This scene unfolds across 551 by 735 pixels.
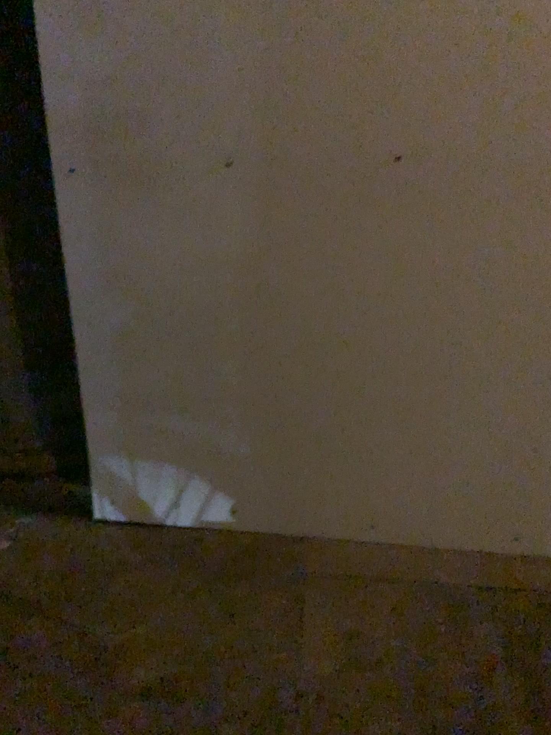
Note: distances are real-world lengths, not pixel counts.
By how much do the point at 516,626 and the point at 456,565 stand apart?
0.77 ft

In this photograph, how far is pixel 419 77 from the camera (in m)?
1.38

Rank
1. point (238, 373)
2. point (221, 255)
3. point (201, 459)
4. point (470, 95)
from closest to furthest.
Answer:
1. point (470, 95)
2. point (221, 255)
3. point (238, 373)
4. point (201, 459)

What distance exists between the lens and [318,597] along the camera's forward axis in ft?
5.37

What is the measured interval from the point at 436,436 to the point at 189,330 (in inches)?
29.5

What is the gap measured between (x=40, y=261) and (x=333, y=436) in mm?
994

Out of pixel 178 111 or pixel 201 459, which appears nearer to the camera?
pixel 178 111

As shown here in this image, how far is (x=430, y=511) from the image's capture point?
1818 mm

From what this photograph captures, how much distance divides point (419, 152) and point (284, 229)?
369 mm

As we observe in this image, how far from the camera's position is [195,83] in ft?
4.70

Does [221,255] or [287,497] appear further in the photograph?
[287,497]

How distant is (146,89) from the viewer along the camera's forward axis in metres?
1.45

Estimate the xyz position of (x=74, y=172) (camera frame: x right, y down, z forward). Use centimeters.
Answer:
(-50, -47, 155)

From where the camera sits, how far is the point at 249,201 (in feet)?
5.02

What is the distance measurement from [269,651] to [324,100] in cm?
131

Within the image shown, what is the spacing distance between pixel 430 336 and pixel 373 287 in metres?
0.20

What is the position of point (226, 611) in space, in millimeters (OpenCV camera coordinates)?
(-123, 653, 1594)

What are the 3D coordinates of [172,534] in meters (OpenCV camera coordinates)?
(-0.31, 0.53, 1.88)

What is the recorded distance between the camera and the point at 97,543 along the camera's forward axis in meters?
1.85

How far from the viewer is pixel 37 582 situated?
1702mm

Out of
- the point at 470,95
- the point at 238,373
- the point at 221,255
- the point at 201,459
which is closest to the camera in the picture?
the point at 470,95

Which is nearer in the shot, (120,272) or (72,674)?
(72,674)

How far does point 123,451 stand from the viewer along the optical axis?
6.14ft
